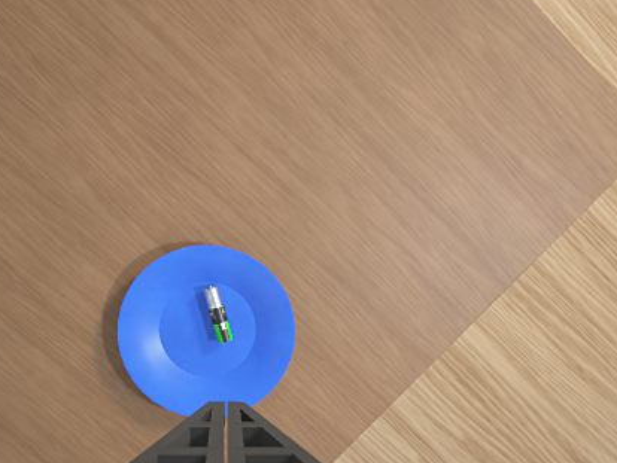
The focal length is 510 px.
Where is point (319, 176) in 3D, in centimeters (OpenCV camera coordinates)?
(0.8, -4.8, 46.6)

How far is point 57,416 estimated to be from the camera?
0.437 m

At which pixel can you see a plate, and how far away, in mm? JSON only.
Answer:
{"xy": [187, 338], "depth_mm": 450}

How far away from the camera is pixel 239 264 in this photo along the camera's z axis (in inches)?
17.46

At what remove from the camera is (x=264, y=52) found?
45.3 centimetres

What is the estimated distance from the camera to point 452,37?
479 millimetres

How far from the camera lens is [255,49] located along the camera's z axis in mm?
452

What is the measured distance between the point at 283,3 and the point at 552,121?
0.259 m

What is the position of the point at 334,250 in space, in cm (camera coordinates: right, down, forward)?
(2.2, 1.8, 47.2)

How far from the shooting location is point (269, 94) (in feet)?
1.495

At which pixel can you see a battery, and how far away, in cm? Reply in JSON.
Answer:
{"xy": [218, 314], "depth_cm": 43.9}

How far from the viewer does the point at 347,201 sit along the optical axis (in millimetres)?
472

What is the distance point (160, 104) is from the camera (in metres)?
0.441
